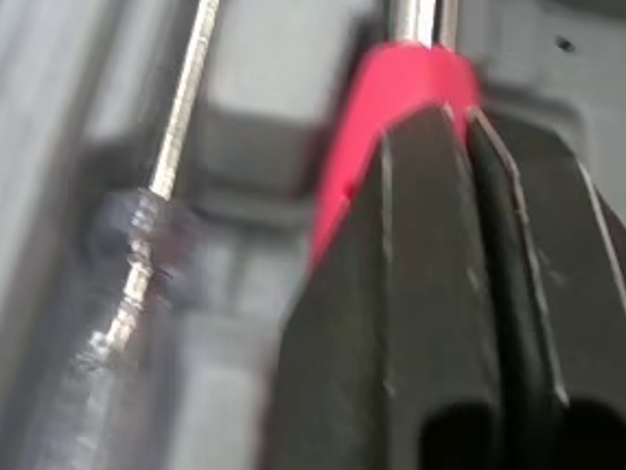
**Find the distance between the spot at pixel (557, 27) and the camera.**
About 0.126m

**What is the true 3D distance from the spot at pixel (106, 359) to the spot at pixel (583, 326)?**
About 0.054m

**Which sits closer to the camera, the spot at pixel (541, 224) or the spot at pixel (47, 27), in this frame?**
The spot at pixel (541, 224)

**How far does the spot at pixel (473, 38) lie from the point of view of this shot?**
About 0.123m

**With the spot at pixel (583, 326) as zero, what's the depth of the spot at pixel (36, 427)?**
About 0.034m

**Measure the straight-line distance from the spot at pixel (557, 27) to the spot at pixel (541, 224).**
About 0.070m

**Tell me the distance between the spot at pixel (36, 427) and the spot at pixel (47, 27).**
About 0.046m

